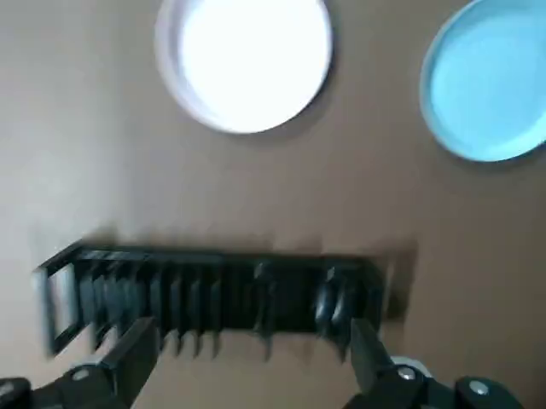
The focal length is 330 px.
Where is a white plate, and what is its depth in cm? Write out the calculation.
Pixel: (246, 60)
Edges: (158, 67), (330, 67)
Size in pixels = 330 - 158 = 172 px
Actual size ≈ 20.0 cm
Depth = focal length * actual size / size in pixels = 330 * 20.0 / 172 = 38.4 cm
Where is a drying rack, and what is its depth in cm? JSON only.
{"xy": [223, 295], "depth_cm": 43.3}
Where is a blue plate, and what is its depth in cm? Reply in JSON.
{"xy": [486, 81], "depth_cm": 38.9}
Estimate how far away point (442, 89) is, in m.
0.39
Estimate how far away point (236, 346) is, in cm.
48.4
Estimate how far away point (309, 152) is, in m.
0.41
